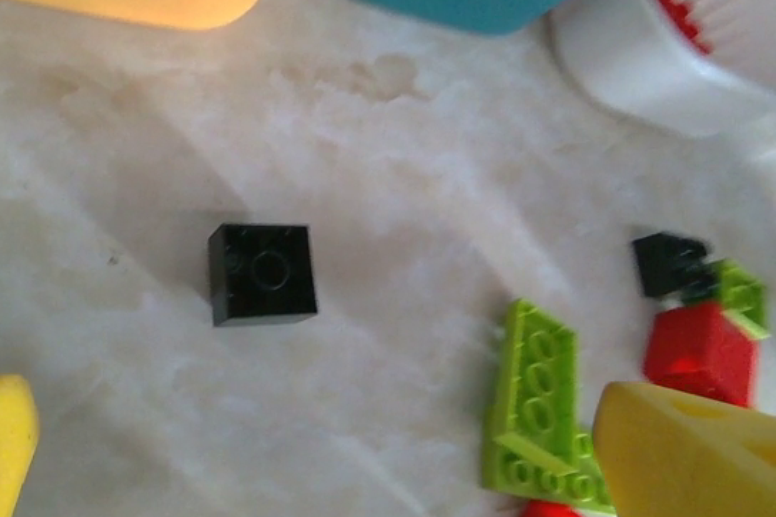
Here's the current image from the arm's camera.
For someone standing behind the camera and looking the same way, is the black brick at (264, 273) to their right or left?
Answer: left
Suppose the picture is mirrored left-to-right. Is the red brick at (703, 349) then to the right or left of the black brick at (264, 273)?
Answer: left
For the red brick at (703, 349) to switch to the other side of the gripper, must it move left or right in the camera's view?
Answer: left
